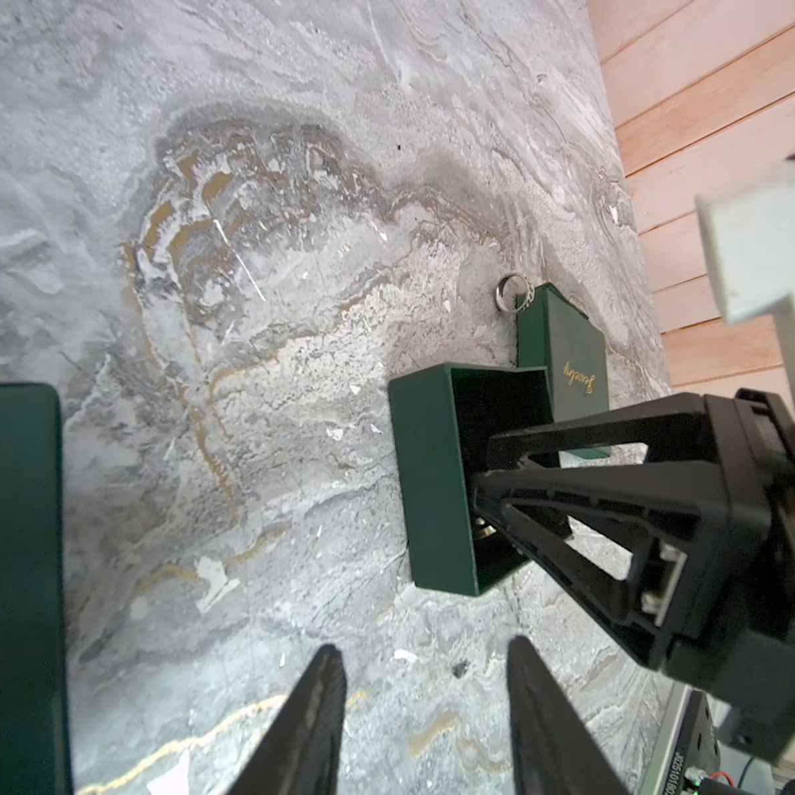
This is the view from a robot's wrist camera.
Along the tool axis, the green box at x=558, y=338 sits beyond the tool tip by 191 millimetres.
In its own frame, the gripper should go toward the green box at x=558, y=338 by 79 millimetres right and 2 millimetres up.
